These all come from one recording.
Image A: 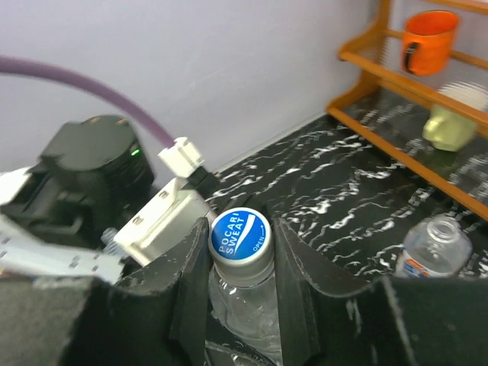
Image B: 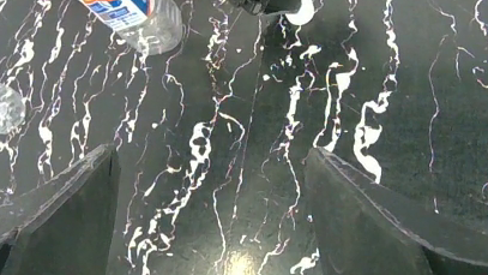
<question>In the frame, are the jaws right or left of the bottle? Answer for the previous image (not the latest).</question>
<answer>left</answer>
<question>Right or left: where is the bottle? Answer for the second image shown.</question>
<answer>left</answer>
